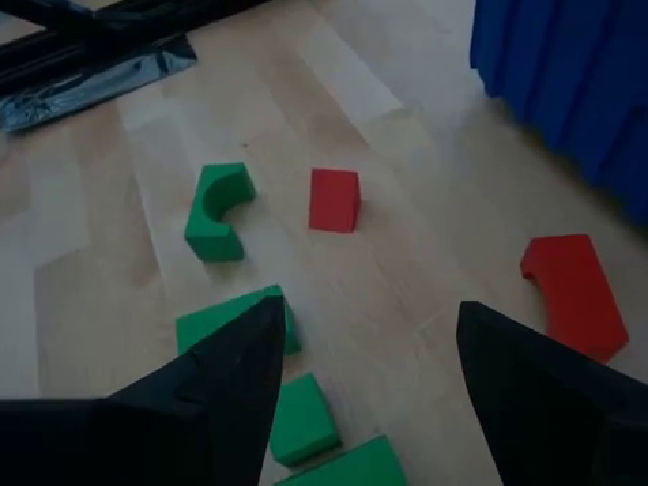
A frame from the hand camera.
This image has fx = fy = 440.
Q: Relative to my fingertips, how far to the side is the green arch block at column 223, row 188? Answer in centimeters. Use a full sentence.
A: Laterally, the green arch block at column 223, row 188 lies away from the gripper tips by 8.2 centimetres to the left.
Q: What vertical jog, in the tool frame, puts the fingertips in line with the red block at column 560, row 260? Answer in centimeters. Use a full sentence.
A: In the gripper's frame, the vertical correction needed to align with the red block at column 560, row 260 is 3.3 centimetres down.
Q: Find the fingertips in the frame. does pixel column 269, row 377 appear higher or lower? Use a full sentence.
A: In the frame, pixel column 269, row 377 appears lower than the fingertips.
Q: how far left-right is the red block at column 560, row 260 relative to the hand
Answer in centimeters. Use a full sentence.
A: Laterally, the red block at column 560, row 260 lies away from the gripper tips by 11.0 centimetres to the right.
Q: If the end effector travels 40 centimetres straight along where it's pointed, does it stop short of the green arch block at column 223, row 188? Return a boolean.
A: False
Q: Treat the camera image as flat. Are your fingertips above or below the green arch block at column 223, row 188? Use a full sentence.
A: In the camera image, the fingertips are below the green arch block at column 223, row 188.
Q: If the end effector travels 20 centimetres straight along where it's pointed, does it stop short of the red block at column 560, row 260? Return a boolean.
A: False
